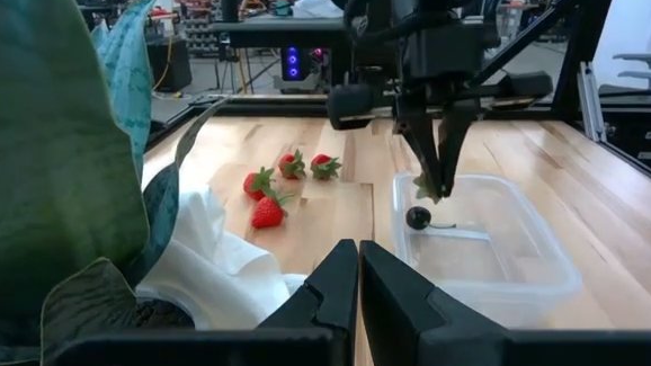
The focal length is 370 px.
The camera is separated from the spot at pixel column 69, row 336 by 12.8 centimeters.
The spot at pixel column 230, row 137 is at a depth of 65.6 centimeters.
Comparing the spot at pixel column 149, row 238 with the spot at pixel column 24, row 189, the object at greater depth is the spot at pixel column 149, row 238.
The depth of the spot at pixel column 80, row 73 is 6.9 centimeters.
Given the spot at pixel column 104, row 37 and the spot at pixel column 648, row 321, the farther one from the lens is the spot at pixel column 648, row 321.
